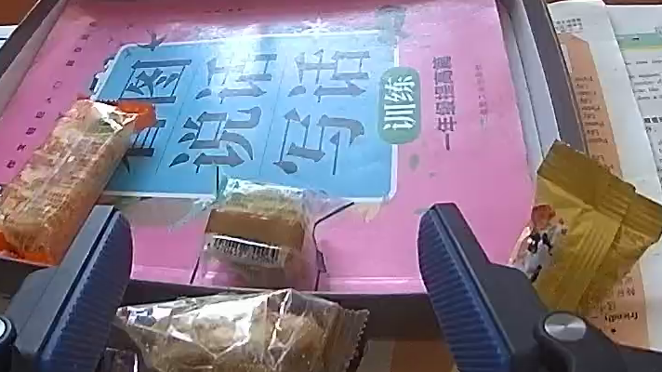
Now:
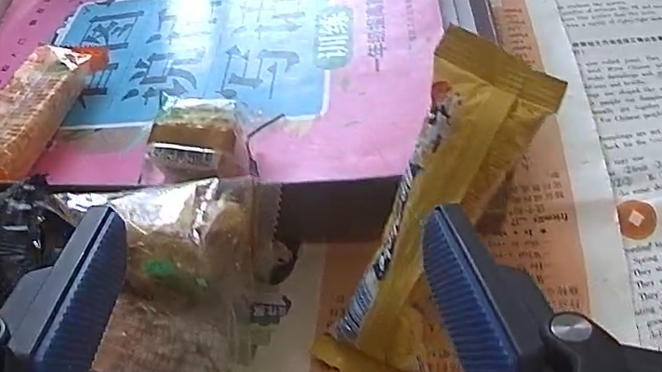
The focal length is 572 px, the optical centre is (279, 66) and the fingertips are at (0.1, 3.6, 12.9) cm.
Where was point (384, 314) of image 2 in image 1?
out of view
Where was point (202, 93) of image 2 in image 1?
[259, 165]
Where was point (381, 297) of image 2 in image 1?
out of view
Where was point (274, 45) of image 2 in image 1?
[336, 111]
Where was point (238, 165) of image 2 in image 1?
[305, 261]
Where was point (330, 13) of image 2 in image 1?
[395, 76]
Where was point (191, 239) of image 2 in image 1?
[267, 364]
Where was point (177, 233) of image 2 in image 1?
[250, 357]
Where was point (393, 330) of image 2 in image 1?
out of view
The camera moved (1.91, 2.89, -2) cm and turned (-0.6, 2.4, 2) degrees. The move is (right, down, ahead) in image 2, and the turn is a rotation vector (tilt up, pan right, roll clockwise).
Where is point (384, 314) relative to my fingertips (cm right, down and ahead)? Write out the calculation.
In image 1: out of view, so can't triangulate
Estimated depth: about 15.4 cm
Right of the camera: about 3.1 cm
Down from the camera: about 7.3 cm
From the fingertips = (right, down, depth) - fingertips = (3.1, 7.3, 15.4) - (0.1, 3.6, 12.9) = (3.0, 3.7, 2.5) cm
Would closing now pinch that exact spot? no
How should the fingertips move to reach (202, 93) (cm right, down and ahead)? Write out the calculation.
In image 1: (259, 165)
Lens distortion: small
Without the rotation = (259, 165) rotated by (0.6, -2.4, -2) degrees = (238, 160)
Disparity in y = 160 - 93 = 67 px
Pixels from centre = 160 - 66 = 94 px
Depth = (focal length * move down - pixels from centre * move ahead) / disparity = (572 * 2.89 - 94 * (-2)) / 67 = (1653.08 - (-188)) / 67 = 1841.08 / 67 = 27.5 cm
Right of the camera = (x - centre x) * depth / focal length = (202 - 279) * 27.5 / 572 = -3.7 cm
Down from the camera = (y - centre y) * depth / focal length = (93 - 66) * 27.5 / 572 = 1.3 cm
From the fingertips = (right, down, depth) - fingertips = (-3.7, 1.3, 27.5) - (0.1, 3.6, 12.9) = (-3.8, -2.3, 14.6) cm
Would closing now pinch that exact spot? no
